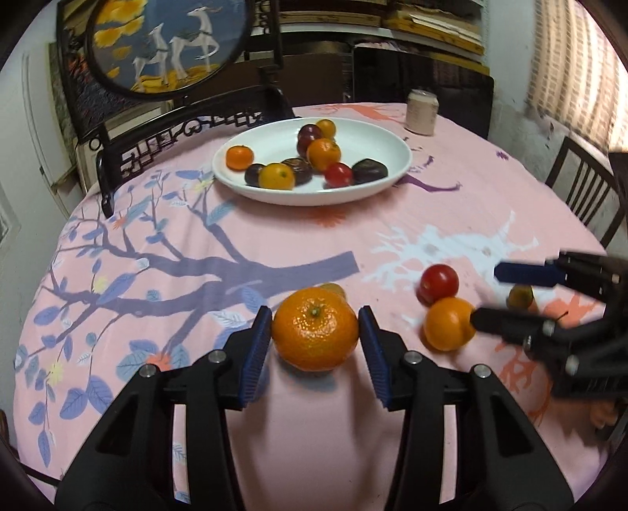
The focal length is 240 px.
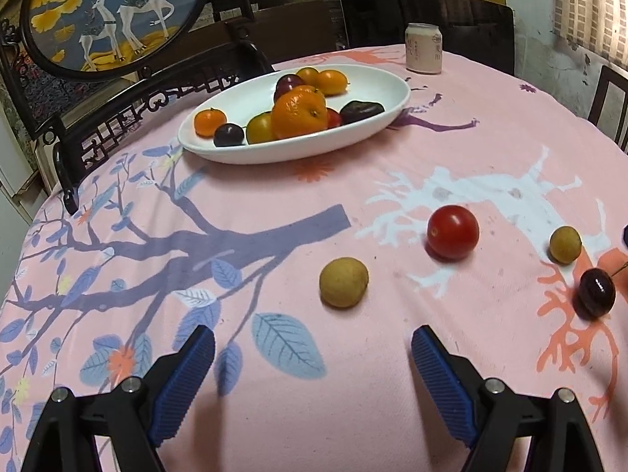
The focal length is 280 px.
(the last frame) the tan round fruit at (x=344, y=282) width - 2.5 cm
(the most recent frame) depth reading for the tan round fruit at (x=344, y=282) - 13.3 cm
